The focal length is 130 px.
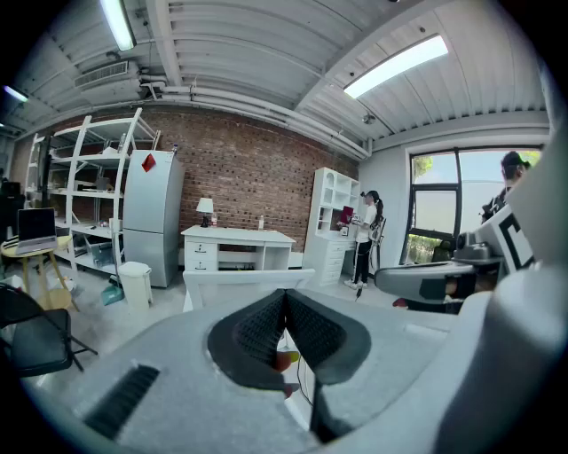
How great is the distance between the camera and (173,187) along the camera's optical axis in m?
1.25

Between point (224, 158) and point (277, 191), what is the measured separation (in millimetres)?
972

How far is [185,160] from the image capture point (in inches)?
61.94

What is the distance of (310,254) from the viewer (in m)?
2.25

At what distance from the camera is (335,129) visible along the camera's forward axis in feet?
7.22

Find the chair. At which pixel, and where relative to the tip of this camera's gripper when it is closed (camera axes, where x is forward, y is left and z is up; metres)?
(235, 277), offset (0.253, 0.149, -0.105)

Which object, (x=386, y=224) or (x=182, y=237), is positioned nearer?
(x=182, y=237)

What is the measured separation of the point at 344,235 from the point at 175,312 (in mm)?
2963

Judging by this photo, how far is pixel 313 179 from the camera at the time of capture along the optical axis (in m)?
2.39

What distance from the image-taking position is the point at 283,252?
67.33 inches

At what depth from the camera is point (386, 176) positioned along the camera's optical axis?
2.22 metres

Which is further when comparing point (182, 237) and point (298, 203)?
point (298, 203)

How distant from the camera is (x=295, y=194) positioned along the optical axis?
2.28 metres

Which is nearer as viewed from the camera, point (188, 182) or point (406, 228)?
point (188, 182)

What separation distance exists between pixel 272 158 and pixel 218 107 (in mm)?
1152

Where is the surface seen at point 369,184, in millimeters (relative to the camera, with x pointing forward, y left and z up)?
(2588, -1879, 858)

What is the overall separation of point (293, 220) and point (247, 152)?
4.414 ft

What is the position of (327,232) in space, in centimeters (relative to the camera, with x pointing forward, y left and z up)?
(230.5, -78.0, -15.8)
